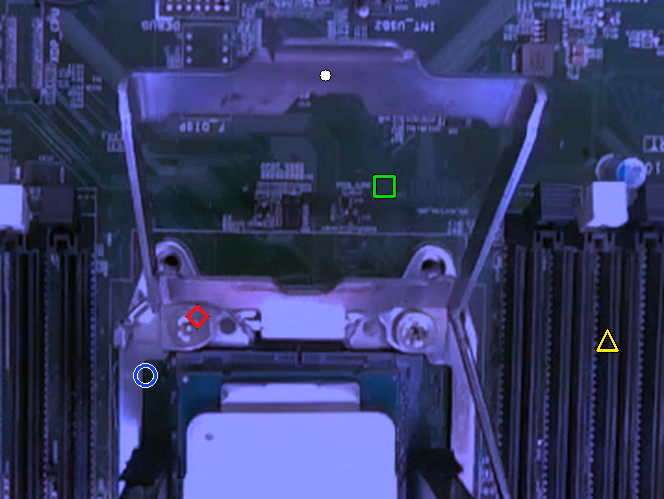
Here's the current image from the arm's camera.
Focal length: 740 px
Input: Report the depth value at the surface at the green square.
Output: Approximately 158 mm
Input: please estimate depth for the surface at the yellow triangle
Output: Approximately 163 mm
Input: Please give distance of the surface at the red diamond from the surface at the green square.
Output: Approximately 48 mm
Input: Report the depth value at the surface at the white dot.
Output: Approximately 154 mm
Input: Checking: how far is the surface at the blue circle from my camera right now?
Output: Approximately 154 mm
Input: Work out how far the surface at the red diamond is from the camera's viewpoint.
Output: Approximately 151 mm
